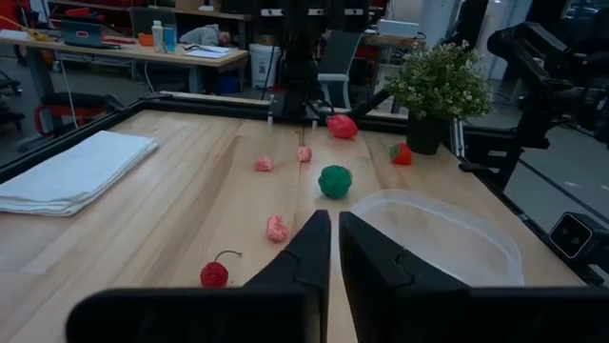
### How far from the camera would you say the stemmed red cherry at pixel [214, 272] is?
11.7 in

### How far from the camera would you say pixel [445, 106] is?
22.1 in

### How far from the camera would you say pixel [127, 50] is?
82.8 in

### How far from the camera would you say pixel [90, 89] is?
126.4 in

